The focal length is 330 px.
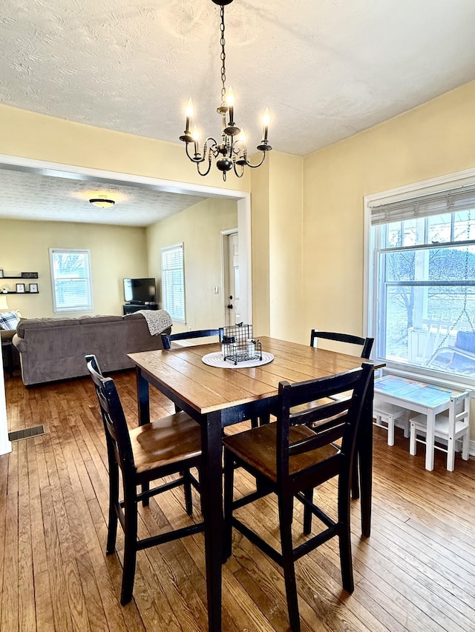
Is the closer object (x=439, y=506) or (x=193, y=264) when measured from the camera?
(x=439, y=506)

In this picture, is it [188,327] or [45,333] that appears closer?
[45,333]

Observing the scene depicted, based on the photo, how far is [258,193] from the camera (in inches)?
147

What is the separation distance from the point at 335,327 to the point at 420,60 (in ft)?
7.46

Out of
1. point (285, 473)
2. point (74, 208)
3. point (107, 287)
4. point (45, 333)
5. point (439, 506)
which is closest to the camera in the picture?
point (285, 473)

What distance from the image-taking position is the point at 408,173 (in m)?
2.79

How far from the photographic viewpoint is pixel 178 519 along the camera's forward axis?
189 centimetres

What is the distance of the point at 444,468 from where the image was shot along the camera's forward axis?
2342mm

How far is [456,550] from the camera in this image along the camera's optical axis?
1.64 meters

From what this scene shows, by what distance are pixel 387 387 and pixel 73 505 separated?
2396mm

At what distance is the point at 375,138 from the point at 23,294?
721 centimetres

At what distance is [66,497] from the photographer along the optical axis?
2.12 metres

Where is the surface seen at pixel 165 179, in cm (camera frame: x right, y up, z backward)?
(-72, 135, -331)

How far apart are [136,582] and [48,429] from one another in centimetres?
209

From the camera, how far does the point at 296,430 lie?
174 cm

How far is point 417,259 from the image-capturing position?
9.38 feet

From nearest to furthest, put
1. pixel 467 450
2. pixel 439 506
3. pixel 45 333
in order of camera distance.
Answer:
pixel 439 506
pixel 467 450
pixel 45 333

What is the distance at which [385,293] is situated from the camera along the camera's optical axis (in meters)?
3.14

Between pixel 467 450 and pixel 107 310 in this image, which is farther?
pixel 107 310

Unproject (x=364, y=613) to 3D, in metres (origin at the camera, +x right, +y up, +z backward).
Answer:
(0.50, -1.18, -1.33)

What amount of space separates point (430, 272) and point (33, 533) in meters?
3.26

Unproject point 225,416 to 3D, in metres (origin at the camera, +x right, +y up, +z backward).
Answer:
(-0.04, -0.39, -1.31)

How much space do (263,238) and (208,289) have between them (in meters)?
2.44
